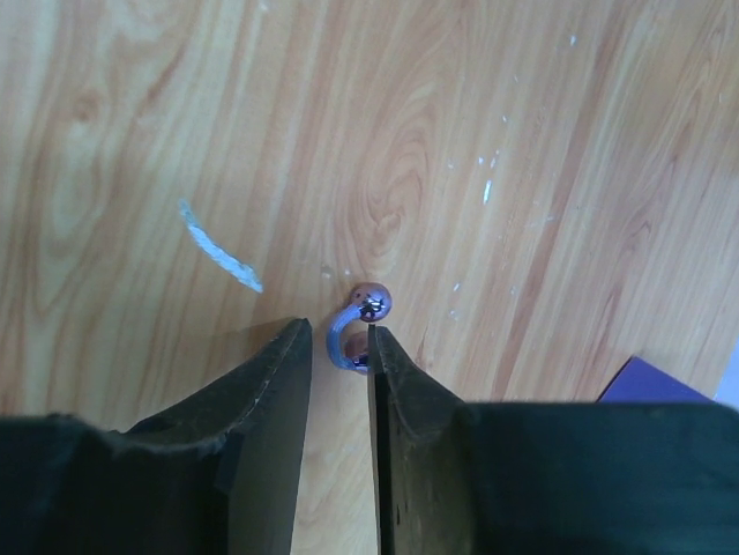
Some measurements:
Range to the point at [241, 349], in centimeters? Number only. 14.1
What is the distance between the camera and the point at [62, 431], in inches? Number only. 1.3
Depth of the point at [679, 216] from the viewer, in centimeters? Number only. 32.2
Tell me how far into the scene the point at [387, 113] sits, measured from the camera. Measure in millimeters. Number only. 148
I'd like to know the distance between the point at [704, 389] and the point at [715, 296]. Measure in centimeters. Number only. 13.1
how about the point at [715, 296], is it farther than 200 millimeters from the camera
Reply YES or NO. YES
